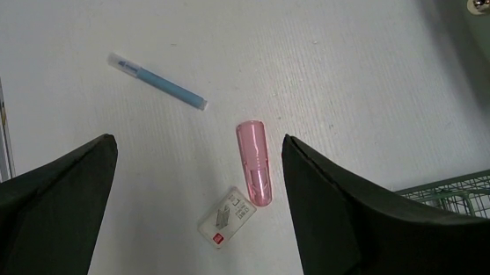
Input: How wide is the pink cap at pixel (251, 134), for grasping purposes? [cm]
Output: 2.6 centimeters
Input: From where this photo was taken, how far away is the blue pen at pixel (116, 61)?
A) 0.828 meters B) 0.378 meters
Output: B
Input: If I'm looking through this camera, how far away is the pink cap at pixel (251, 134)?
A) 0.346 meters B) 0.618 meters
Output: A
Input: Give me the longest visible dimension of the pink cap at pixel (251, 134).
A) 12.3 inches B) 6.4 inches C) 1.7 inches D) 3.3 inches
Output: D
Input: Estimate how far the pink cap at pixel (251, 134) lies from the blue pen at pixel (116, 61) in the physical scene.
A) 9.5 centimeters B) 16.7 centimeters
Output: B
